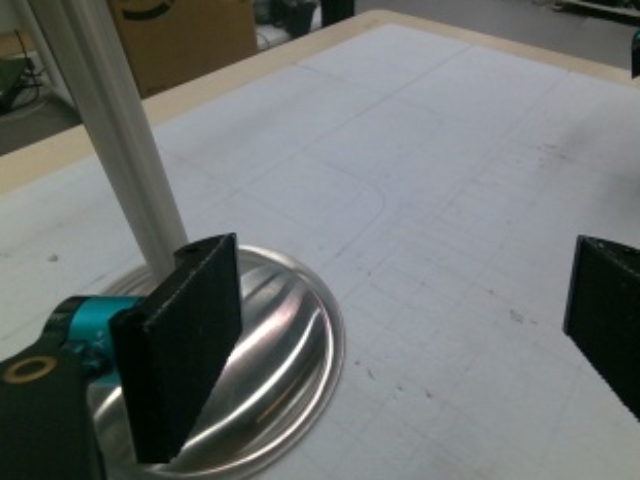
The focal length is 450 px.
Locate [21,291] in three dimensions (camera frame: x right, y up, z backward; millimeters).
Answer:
(-172, -30, -274)

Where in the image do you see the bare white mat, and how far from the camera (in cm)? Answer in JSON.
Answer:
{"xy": [459, 155], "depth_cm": 37.0}

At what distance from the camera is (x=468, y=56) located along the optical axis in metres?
0.53

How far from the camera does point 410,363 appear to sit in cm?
22.8

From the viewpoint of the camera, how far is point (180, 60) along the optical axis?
69.86 inches

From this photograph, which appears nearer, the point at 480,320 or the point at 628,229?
the point at 480,320

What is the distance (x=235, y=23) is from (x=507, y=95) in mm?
1614

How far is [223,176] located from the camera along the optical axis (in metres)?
0.35

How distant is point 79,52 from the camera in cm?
13.4

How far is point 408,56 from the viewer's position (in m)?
0.53

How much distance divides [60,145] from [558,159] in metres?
0.42

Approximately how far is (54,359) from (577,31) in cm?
313.2

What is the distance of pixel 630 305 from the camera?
0.08 meters

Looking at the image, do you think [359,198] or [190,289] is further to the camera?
[359,198]

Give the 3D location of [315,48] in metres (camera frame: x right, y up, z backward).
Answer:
(-0.004, 0.248, -0.580)

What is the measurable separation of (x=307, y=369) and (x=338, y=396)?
20 millimetres

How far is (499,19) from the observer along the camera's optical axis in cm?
264.5

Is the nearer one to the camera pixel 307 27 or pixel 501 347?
pixel 501 347
